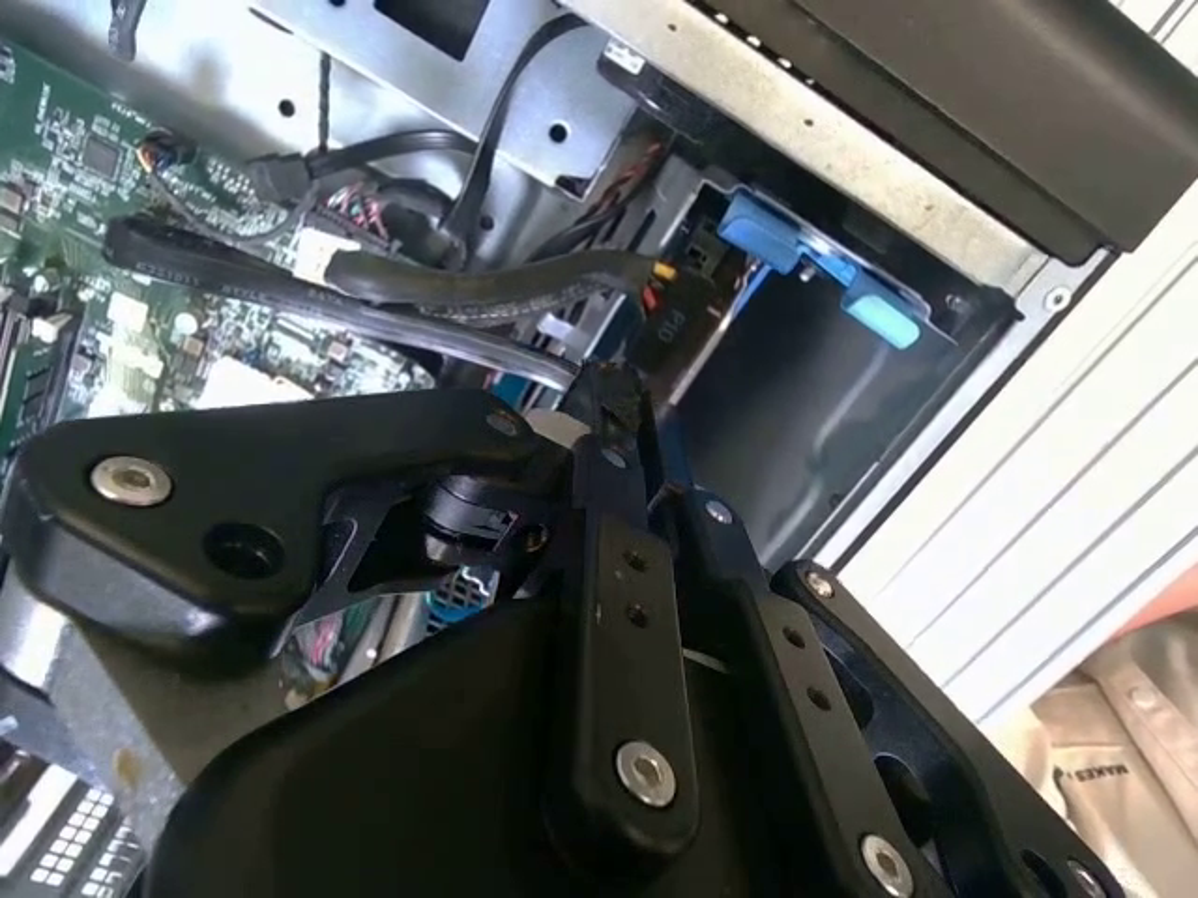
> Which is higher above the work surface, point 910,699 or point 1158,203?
point 910,699
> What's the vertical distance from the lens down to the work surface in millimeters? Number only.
299
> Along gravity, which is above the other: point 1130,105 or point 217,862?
point 217,862
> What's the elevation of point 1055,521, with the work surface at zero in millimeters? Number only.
0
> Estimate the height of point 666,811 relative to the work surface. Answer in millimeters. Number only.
260
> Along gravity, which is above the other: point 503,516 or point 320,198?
point 503,516
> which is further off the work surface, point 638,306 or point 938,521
point 638,306
